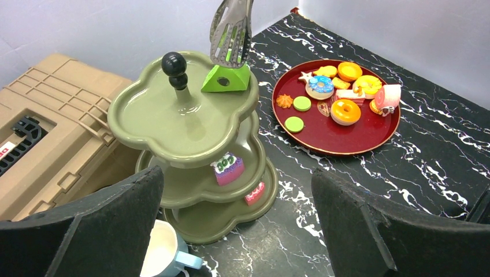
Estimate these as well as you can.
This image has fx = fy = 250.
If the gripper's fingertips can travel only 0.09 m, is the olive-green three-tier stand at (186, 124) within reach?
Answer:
No.
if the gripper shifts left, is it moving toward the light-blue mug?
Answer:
Yes.
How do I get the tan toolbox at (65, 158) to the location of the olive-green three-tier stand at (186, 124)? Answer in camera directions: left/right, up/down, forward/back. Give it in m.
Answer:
Right: 0.189 m, then up: 0.048 m, then back: 0.040 m.
